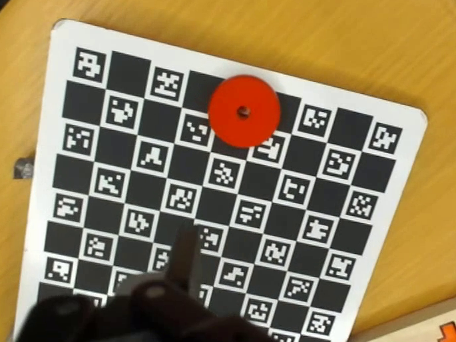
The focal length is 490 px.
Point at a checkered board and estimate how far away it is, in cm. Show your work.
Pixel: (290, 200)
Opposite edges: (35, 173), (390, 219)
Apparent size = sqrt((390 - 35)^2 + (219 - 173)^2) = 358 px
True size: about 19.9 cm
Distance from the camera = focal length * true size / apparent size = 490 * 19.9 / 358 = 27.2 cm
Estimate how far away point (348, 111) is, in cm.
25.9
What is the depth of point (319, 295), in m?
0.294
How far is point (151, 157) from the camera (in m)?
0.264
